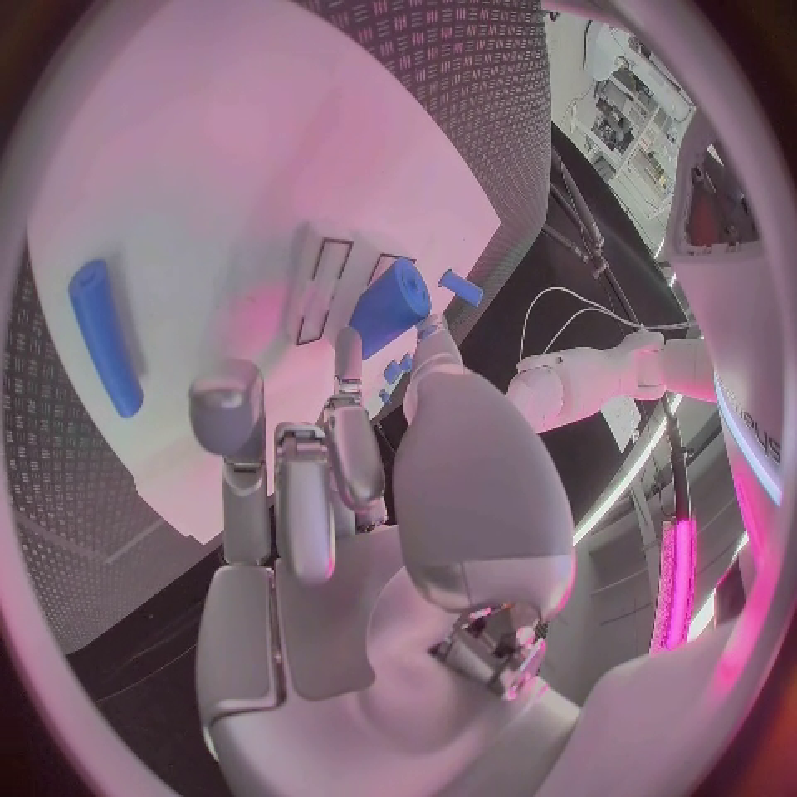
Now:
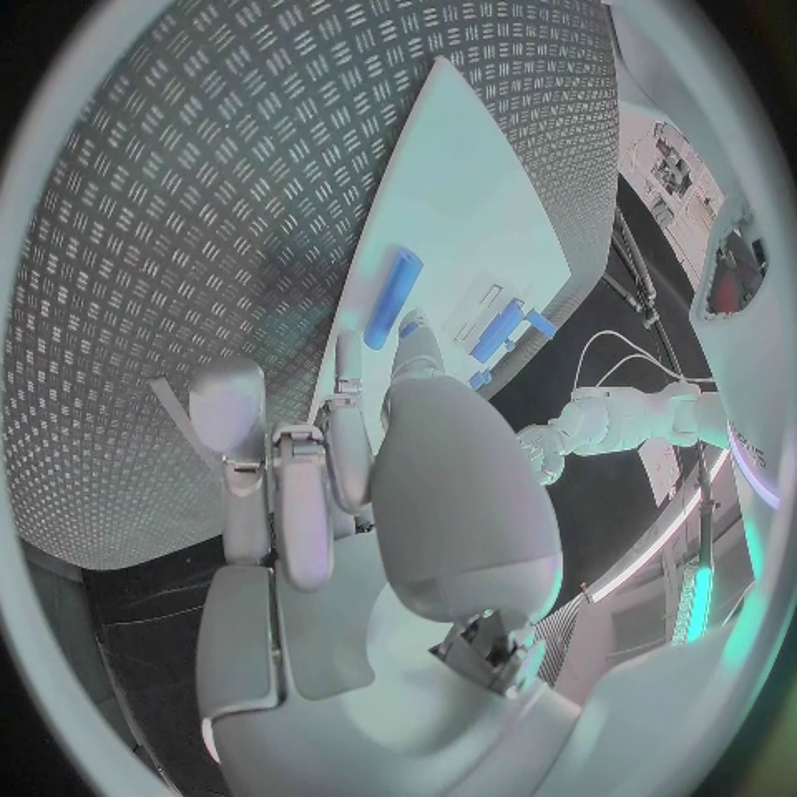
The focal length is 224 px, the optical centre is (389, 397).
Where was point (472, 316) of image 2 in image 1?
[310, 306]
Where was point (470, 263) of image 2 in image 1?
[261, 222]
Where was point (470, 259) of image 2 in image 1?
[256, 216]
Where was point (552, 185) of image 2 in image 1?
[420, 59]
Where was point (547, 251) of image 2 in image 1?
[447, 184]
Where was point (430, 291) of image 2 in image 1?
[197, 297]
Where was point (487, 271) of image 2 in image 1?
[315, 226]
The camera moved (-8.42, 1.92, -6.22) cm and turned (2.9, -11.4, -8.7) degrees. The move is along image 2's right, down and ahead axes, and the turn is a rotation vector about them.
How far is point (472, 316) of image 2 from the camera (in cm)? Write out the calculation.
Match in image 1: (310, 306)
Lens distortion: too large to triangulate
Depth ≈ 18.0 cm
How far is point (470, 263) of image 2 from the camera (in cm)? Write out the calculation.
Match in image 1: (261, 222)
Lens distortion: too large to triangulate
Depth ≈ 14.2 cm
